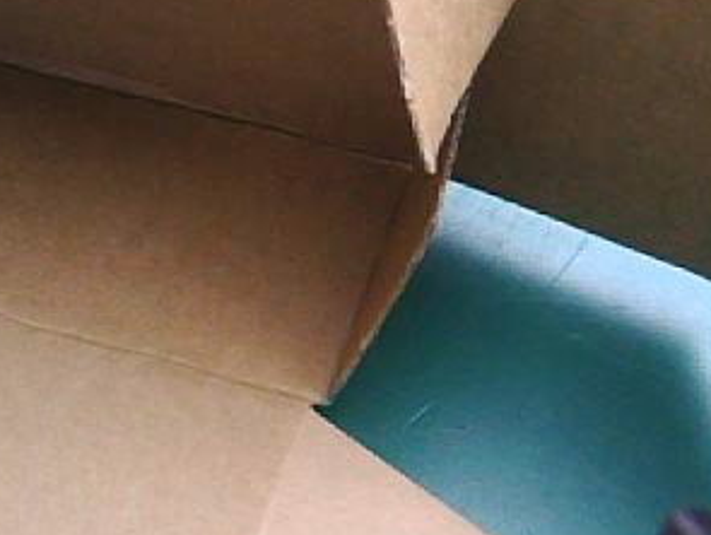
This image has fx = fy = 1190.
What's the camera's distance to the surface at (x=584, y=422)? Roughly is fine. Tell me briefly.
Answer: The surface at (x=584, y=422) has a depth from the camera of 14 inches.
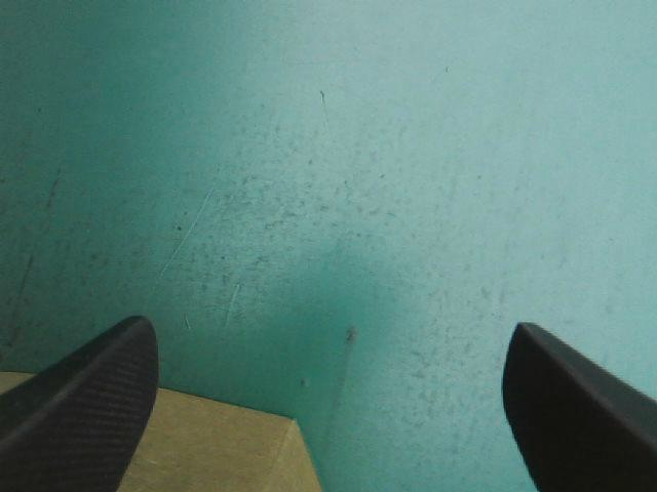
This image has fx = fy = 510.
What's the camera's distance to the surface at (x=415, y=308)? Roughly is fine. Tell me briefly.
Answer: The surface at (x=415, y=308) has a depth from the camera of 12 inches.
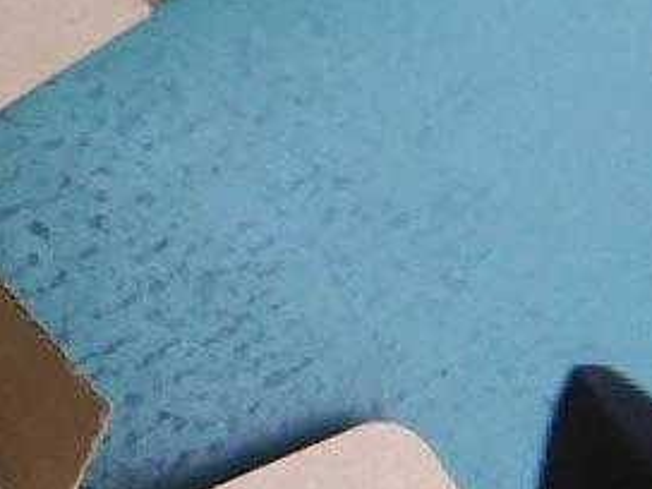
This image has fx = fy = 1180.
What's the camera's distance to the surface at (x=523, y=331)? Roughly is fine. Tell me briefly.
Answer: The surface at (x=523, y=331) has a depth from the camera of 14 inches.
